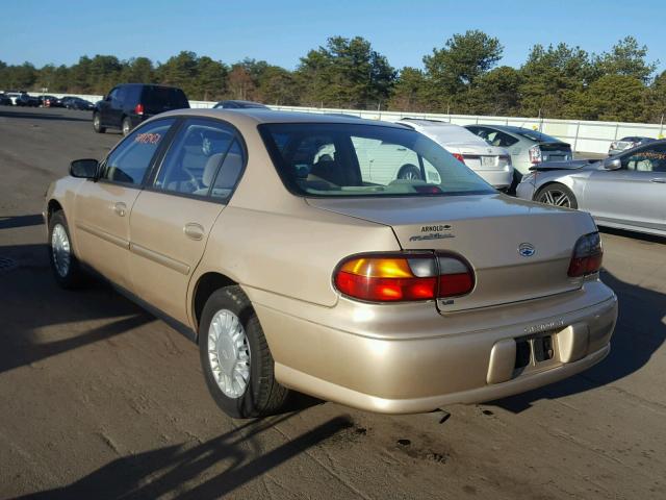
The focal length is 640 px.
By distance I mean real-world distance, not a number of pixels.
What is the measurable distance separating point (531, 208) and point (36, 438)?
2.74 metres

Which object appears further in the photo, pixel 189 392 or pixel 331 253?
pixel 189 392

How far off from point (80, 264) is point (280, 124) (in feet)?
7.74

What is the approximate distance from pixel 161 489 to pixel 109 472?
0.29 metres

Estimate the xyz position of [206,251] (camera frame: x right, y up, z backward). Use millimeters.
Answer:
(-672, -8, -3426)

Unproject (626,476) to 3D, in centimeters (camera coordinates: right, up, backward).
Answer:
(137, -105, -300)

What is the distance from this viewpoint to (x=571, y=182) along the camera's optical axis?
367 inches

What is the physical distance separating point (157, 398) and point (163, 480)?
33.6 inches

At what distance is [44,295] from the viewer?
5422 millimetres

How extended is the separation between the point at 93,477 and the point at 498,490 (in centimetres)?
180

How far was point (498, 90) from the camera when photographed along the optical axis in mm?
63438

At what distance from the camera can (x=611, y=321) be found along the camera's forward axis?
3.38m

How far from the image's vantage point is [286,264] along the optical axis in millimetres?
2955

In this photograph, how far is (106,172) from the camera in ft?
16.1

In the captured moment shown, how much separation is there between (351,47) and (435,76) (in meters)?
11.1

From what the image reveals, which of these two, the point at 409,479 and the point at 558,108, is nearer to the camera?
the point at 409,479

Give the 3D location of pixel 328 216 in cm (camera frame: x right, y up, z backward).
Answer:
(-2, 16, -299)

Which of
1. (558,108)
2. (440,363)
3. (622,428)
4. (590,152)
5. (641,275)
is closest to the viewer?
(440,363)

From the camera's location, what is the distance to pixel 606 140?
42.1 meters

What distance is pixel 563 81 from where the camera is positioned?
198 feet

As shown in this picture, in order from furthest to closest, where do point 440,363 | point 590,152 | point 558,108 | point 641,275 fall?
point 558,108 > point 590,152 > point 641,275 > point 440,363

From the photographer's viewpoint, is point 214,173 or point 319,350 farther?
point 214,173

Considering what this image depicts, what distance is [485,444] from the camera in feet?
10.7
